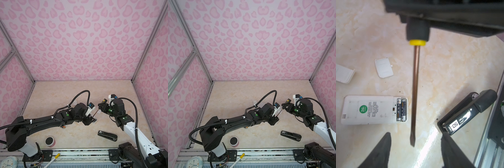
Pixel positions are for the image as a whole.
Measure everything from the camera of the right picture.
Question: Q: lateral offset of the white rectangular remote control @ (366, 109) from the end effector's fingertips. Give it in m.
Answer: left: 0.098

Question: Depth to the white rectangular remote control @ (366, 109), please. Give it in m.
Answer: 0.191

